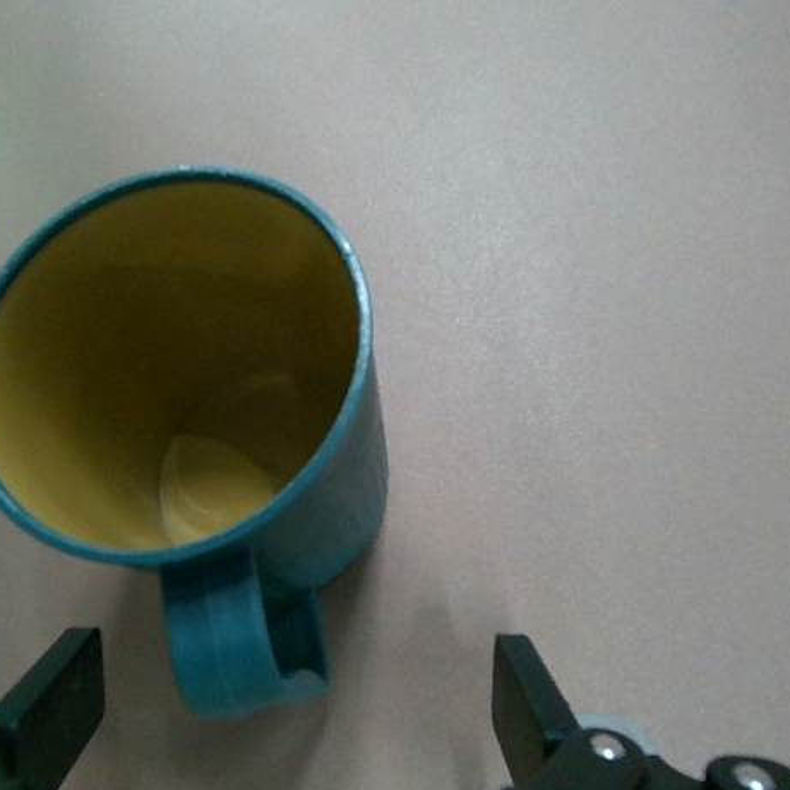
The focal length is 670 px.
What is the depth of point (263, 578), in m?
0.15
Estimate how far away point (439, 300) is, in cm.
23.2
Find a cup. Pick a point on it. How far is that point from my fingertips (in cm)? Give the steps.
Where the fingertips would meet: at (299, 669), depth ≈ 16.4 cm
Cup: at (170, 412), depth ≈ 21.2 cm
Forward = object depth - fingertip depth = 21.2 - 16.4 = 4.8 cm
Right of the fingertips ≈ -4.4 cm
Down from the fingertips ≈ -6.4 cm
Straight-line distance = √(forward² + right² + down²) = √(4.8² + (-4.4)² + (-6.4)²) = 9.1 cm
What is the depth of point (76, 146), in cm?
28.0
